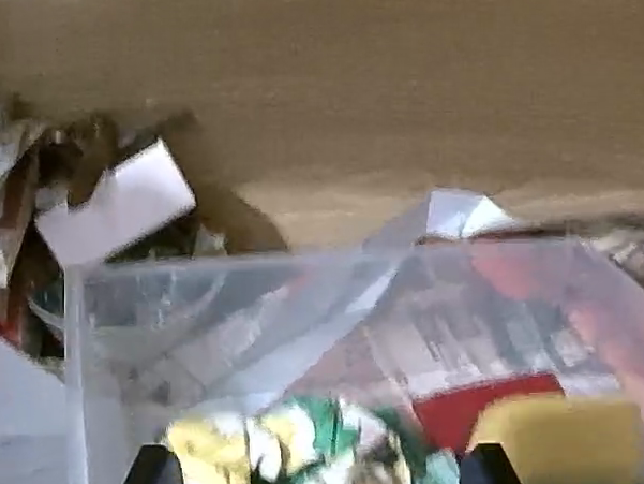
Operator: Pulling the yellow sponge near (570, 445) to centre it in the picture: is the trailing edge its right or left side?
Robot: right
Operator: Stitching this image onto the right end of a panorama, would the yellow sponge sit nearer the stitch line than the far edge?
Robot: no
